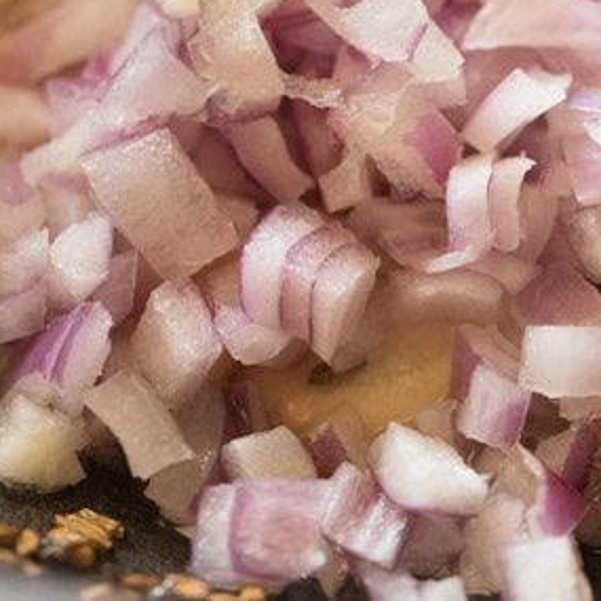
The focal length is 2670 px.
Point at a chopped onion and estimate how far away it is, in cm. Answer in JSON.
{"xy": [161, 201], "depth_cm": 20.9}
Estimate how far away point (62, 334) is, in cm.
21.0
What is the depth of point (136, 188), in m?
0.209
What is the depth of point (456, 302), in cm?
21.0
